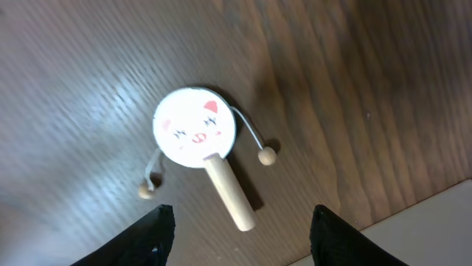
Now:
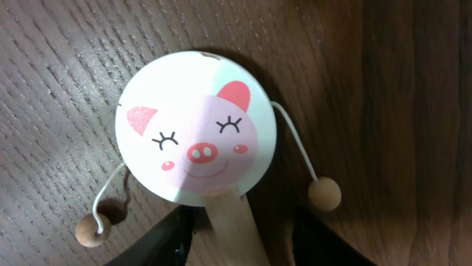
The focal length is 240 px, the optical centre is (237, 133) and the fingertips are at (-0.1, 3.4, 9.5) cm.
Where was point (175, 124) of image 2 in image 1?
[184, 125]
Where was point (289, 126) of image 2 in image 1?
[242, 119]
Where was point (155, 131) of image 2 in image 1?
[174, 130]
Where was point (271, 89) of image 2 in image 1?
[230, 99]
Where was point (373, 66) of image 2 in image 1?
[282, 81]
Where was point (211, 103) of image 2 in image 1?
[200, 112]
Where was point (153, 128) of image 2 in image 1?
[172, 128]
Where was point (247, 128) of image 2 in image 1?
[219, 122]
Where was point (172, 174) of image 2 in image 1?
[186, 151]
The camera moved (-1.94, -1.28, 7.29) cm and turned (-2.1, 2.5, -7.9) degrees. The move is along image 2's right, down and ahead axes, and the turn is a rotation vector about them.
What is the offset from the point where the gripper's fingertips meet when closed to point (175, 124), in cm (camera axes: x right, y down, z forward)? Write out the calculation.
In image 1: (184, 125)
Lens distortion: small
Corrected for the turn = (184, 125) rotated by (2.1, -2.5, 7.9) degrees = (175, 108)
Disparity in y = 108 − 124 = -16 px
Pixels from centre = 108 − 133 = -25 px
Depth = (focal length × move down − pixels from centre × move ahead) / disparity = (240 × (-1.28) − (-25) × 7.29) / (-16) = (-307.2 − (-182.25)) / (-16) = -124.95 / (-16) = 7.8 cm
Right of the camera = (x − centre x) × depth / focal length = (175 − 237) × 7.8 / 240 = -2.0 cm
Down from the camera = (y − centre y) × depth / focal length = (124 − 133) × 7.8 / 240 = -0.3 cm
From the fingertips = (right, down, depth) − fingertips = (-2.0, -0.3, 7.8) − (-0.1, 3.4, 9.5) = (-1.9, -3.7, -1.7) cm
Between the fingers? no
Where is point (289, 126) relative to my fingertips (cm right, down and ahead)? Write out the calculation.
In image 1: (242, 119)
Lens distortion: small
Corrected for the turn = (242, 119) rotated by (2.1, -2.5, 7.9) degrees = (234, 110)
Disparity in x = 234 − 289 = -55 px
Pixels from centre = 234 − 237 = -3 px
Depth = (focal length × move right − pixels from centre × move ahead) / disparity = (240 × (-1.94) − (-3) × 7.29) / (-55) = (-465.6 − (-21.87)) / (-55) = -443.73 / (-55) = 8.1 cm
Right of the camera = (x − centre x) × depth / focal length = (289 − 237) × 8.1 / 240 = 1.8 cm
Down from the camera = (y − centre y) × depth / focal length = (126 − 133) × 8.1 / 240 = -0.2 cm
From the fingertips = (right, down, depth) − fingertips = (1.8, -0.2, 8.1) − (-0.1, 3.4, 9.5) = (1.9, -3.6, -1.4) cm
Between the fingers? no
